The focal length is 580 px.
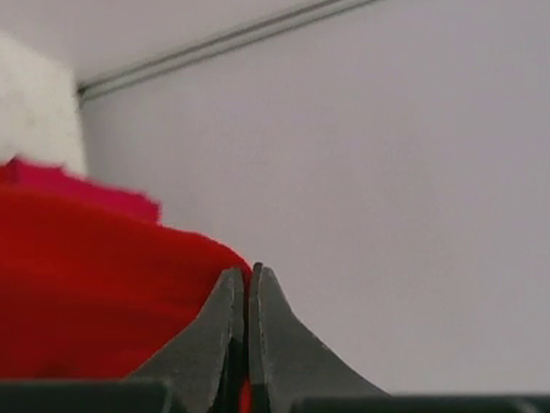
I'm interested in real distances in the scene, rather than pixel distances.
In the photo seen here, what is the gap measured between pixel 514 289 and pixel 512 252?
0.05 m

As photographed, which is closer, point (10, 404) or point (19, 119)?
point (10, 404)

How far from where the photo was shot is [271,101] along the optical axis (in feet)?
3.06

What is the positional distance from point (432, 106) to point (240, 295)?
0.80 meters

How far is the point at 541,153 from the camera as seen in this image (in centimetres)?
81.1

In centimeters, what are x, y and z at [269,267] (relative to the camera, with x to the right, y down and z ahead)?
(-0.9, 9.6, 90.4)

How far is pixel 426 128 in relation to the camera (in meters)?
0.86

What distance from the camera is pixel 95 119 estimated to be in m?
1.02

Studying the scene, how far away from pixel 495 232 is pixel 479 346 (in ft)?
0.53

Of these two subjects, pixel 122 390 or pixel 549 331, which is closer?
pixel 122 390

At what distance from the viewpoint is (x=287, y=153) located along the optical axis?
91.6cm

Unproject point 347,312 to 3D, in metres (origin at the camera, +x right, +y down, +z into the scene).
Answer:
(0.108, 0.159, 0.865)

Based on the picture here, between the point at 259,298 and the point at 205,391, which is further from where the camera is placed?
the point at 259,298

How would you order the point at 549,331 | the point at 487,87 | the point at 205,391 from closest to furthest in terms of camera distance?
the point at 205,391
the point at 549,331
the point at 487,87

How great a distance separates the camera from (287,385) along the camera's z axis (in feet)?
0.24

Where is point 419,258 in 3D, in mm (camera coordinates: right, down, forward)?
(209, 76, 844)

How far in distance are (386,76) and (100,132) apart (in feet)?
1.65

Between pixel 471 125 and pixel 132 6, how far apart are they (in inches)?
20.28

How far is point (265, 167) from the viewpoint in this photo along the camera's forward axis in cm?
92.4

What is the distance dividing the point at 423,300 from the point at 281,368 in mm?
792

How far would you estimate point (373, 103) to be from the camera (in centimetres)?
88.7

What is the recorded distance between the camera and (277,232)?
90.7cm

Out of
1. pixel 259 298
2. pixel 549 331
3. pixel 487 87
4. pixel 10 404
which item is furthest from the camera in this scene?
pixel 487 87
